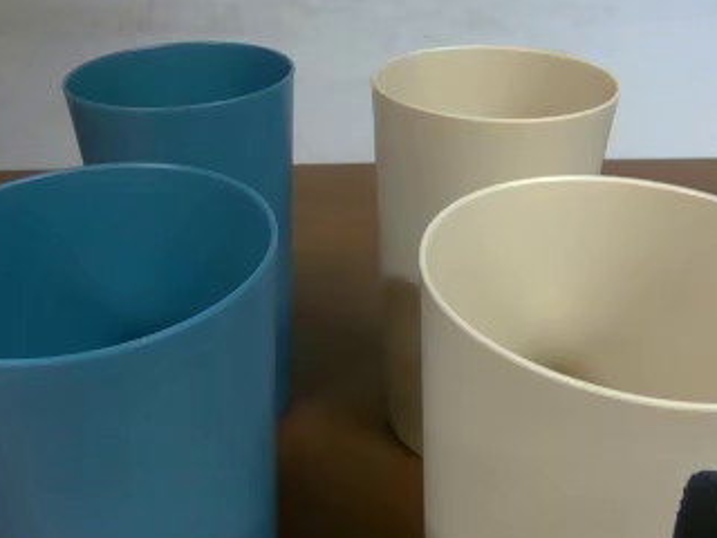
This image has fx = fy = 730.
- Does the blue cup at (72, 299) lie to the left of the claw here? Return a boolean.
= True
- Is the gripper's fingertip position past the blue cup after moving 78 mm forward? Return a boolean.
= False
